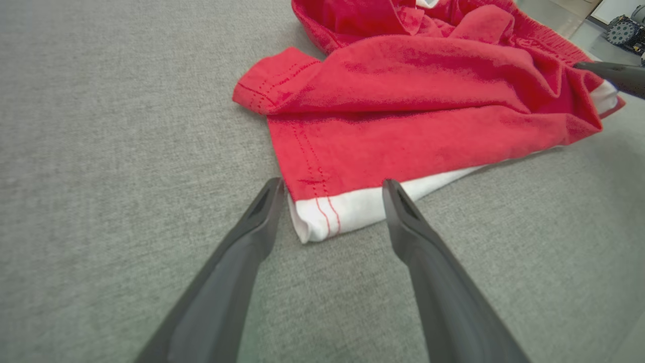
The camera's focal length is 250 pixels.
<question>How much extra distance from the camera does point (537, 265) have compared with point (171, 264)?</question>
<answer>about 3.6cm</answer>
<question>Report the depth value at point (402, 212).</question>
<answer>about 8.6cm</answer>
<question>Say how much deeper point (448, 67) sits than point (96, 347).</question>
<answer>about 7.4cm</answer>
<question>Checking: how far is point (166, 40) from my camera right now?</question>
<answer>about 15.4cm</answer>
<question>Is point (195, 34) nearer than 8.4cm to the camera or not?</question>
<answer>no</answer>
